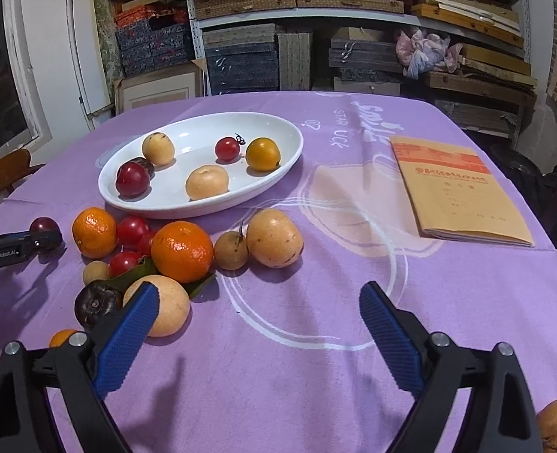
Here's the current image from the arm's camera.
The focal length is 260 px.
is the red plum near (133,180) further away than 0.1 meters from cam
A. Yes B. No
A
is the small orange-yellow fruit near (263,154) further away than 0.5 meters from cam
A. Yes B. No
B
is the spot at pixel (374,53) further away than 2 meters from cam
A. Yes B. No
B
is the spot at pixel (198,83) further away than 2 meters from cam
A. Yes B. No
B
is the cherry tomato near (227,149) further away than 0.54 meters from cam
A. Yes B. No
B
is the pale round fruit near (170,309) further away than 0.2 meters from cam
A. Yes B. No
B
